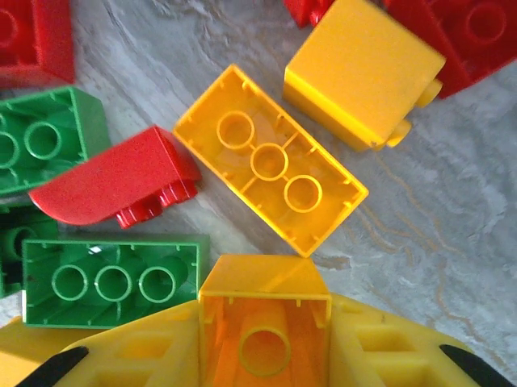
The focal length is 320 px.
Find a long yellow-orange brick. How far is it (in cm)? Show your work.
Location: (271, 169)
Opposite edges: (200, 96), (337, 225)
Span in the image = √((337 - 200)² + (225 - 96)²) = 188 px
Actual span ≈ 6.3 cm
Depth = focal length × actual span / span in the image = 320 × 6.3 / 188 = 10.7 cm
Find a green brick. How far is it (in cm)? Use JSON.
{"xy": [113, 277], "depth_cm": 11.6}
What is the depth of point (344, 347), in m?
0.062
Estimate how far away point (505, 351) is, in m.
0.128
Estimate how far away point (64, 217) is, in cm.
10.1
